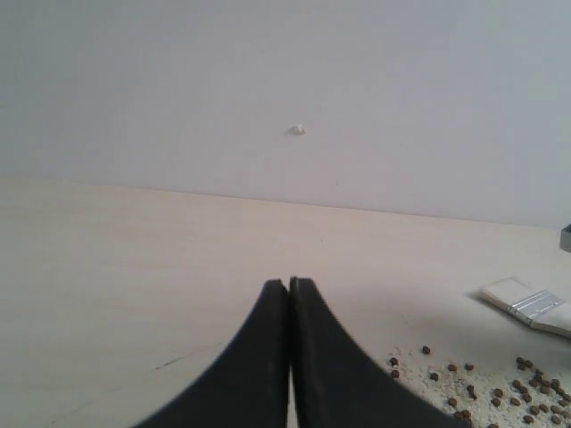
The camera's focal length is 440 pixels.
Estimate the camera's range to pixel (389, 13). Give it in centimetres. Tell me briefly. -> Roughly 60.3 cm.
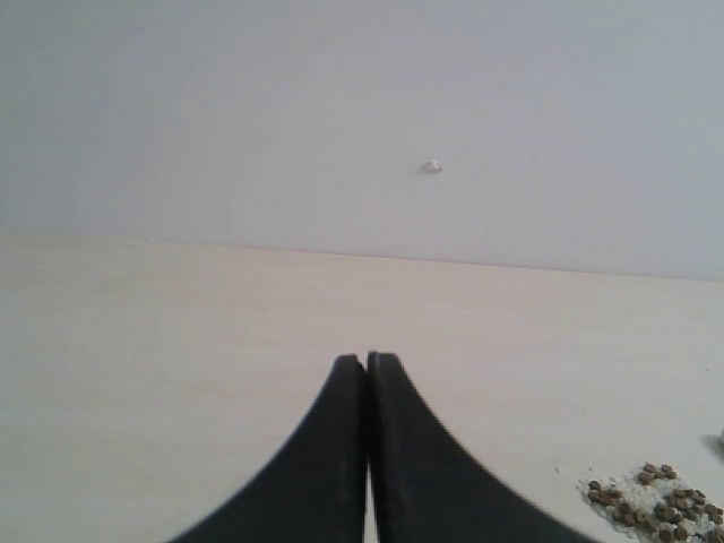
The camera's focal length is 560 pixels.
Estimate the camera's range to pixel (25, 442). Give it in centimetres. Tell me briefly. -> Roughly 36.6 cm.
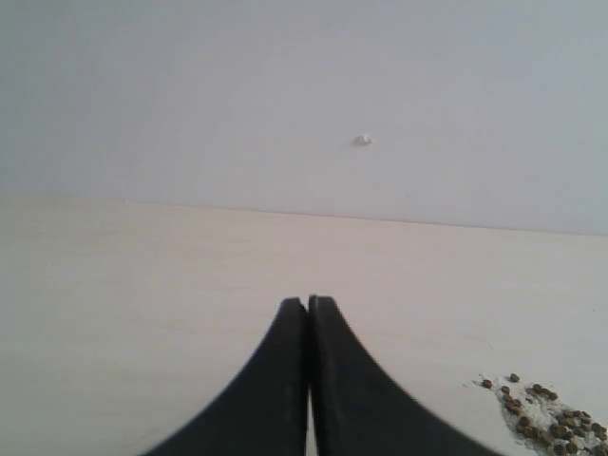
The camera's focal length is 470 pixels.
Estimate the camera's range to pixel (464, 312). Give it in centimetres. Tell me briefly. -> Roughly 49.9 cm.
